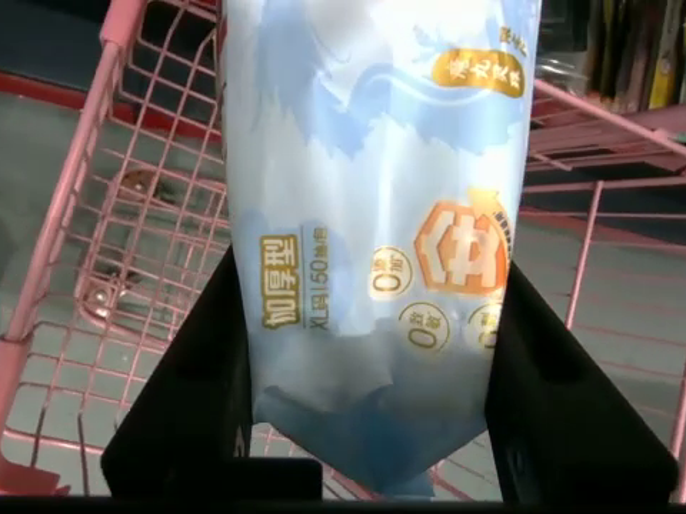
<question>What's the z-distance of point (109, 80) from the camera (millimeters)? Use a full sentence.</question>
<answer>Measured from the camera, point (109, 80) is 235 millimeters away.</answer>
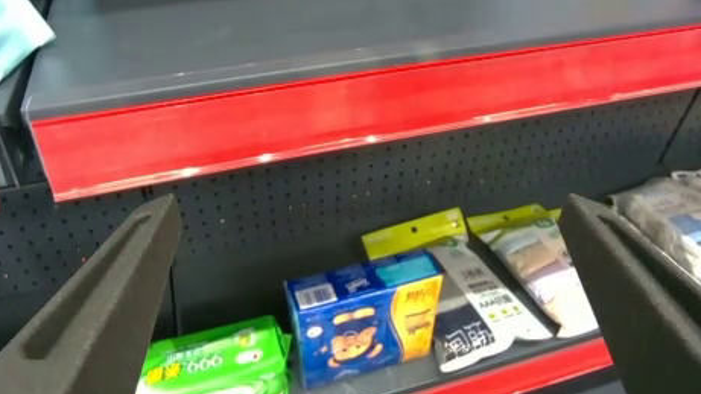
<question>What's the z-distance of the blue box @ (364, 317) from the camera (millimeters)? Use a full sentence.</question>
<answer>Measured from the camera, the blue box @ (364, 317) is 513 millimeters away.</answer>
